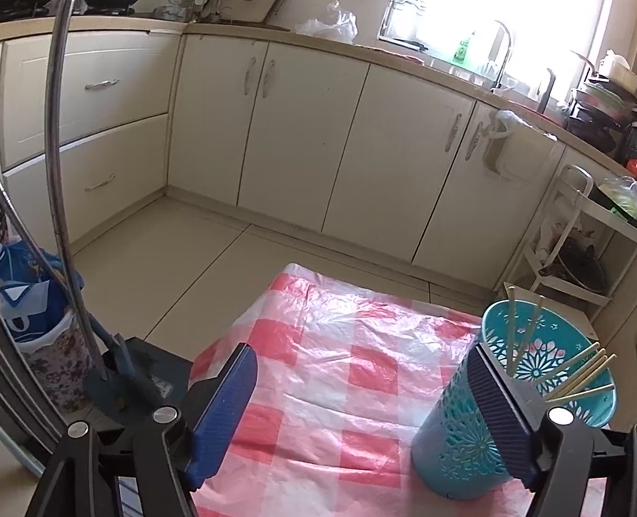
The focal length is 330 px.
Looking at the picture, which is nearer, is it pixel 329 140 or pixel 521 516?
pixel 521 516

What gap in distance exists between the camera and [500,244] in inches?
44.47

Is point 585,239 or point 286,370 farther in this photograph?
point 585,239

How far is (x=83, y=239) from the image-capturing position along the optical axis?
38.35 inches

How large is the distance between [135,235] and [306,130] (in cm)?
75.1

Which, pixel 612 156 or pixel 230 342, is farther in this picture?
pixel 612 156

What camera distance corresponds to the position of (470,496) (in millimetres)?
217

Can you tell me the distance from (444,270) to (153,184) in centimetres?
126.8

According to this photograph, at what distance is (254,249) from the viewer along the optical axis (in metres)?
1.25

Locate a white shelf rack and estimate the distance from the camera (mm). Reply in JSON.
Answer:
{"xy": [579, 243], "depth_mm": 956}

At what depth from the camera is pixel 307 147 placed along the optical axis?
115.1cm

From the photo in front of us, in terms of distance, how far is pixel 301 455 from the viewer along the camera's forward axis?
9.77 inches

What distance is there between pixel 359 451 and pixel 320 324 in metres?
0.16

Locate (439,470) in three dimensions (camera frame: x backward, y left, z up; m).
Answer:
(-0.223, -0.096, -0.178)

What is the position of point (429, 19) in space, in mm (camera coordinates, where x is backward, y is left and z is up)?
(-1254, -501, 1180)

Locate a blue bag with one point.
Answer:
[26, 297]

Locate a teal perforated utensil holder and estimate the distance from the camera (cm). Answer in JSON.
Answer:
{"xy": [459, 448], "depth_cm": 20.1}

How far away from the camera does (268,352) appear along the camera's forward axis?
333mm

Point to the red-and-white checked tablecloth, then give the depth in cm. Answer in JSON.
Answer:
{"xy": [340, 406], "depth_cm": 30.1}

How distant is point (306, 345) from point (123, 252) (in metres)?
0.99

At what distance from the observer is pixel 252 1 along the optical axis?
1.23 metres
